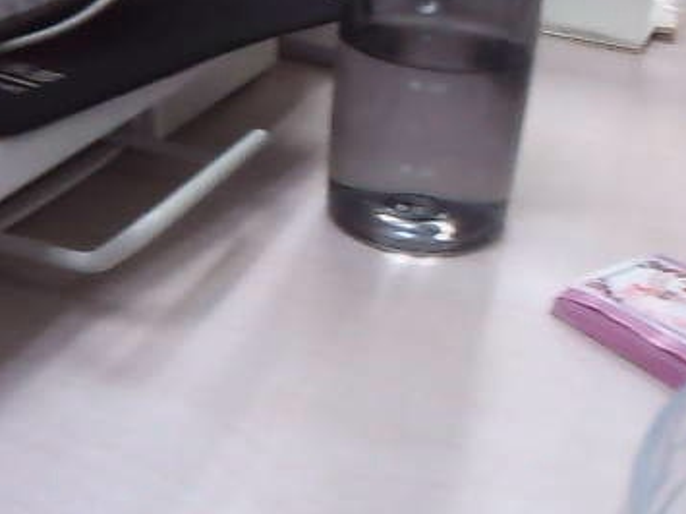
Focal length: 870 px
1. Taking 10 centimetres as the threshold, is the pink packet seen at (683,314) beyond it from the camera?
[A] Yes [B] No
[A]
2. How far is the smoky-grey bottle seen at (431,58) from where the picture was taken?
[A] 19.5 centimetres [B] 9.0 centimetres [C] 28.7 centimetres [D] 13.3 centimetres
[C]
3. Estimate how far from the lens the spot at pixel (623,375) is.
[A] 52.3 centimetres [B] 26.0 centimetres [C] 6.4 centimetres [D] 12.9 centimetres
[B]
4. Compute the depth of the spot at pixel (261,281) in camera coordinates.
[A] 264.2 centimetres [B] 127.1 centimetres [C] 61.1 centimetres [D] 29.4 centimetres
[D]
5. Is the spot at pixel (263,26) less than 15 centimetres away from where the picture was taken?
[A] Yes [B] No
[B]
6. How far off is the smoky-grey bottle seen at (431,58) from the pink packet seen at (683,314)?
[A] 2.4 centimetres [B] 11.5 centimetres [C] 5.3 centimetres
[B]
